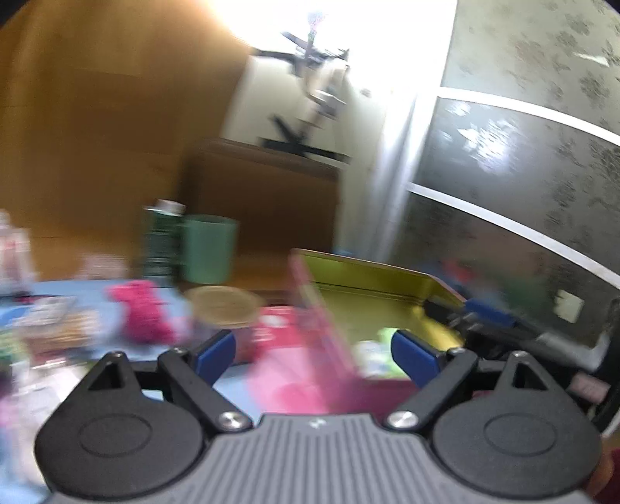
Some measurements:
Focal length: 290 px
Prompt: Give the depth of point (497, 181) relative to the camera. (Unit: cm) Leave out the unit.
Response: 53.7

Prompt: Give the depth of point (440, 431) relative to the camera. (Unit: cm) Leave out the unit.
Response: 5.2

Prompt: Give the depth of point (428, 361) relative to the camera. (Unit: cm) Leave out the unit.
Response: 11.3

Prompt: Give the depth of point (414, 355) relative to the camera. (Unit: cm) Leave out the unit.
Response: 12.3

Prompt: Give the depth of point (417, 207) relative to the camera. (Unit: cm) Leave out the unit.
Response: 69.9

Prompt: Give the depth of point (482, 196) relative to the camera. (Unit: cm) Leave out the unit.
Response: 56.8

